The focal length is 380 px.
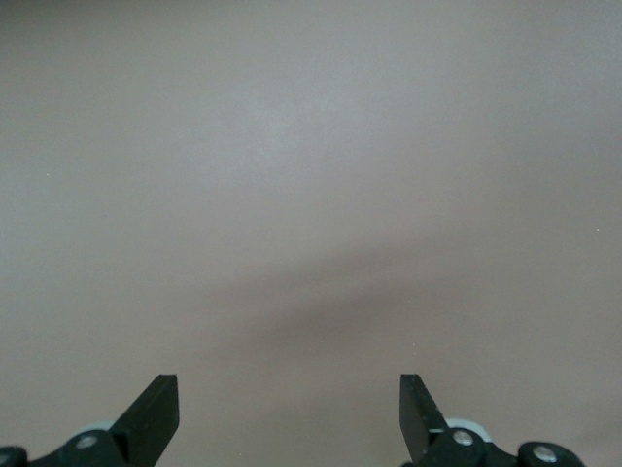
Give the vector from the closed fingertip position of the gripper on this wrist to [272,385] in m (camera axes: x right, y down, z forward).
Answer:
(-0.057, 0.177, 0.442)

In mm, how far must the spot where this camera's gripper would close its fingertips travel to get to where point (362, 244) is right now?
421

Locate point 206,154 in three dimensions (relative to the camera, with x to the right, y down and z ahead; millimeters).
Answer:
(-156, -121, 546)

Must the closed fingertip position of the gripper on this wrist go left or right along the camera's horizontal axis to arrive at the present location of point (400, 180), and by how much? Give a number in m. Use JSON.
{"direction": "right", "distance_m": 0.139}

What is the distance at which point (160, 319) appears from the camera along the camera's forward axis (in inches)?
22.98

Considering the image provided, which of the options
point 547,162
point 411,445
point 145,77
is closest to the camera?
point 411,445

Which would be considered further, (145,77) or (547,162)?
(547,162)

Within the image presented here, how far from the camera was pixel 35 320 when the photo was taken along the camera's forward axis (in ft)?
1.898

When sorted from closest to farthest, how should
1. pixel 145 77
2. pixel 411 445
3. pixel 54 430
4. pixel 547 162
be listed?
1. pixel 411 445
2. pixel 145 77
3. pixel 547 162
4. pixel 54 430

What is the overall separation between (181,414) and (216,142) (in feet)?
1.436

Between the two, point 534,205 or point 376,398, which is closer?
point 534,205

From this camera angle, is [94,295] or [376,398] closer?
[94,295]

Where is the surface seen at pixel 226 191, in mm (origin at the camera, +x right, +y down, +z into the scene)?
(-128, -69, 555)

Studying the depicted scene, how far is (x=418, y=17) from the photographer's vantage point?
524 mm

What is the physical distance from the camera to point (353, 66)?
1.747 ft

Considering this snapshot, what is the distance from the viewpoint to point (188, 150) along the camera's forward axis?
54.4 cm

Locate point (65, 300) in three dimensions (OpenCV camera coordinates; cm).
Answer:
(-38.2, 9.6, 57.5)

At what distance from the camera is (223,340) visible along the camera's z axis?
59.2 centimetres

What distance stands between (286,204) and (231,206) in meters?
0.081

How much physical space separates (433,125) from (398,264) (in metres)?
0.211

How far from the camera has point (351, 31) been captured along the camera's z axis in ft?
1.722

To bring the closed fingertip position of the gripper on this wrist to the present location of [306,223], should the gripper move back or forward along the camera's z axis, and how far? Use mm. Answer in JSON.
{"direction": "forward", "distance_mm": 402}

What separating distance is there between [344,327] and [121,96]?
18.59 inches

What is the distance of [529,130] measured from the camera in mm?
553

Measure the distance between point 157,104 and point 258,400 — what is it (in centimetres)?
47.8

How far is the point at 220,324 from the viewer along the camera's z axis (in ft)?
1.927

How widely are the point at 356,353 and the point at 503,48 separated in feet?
1.654
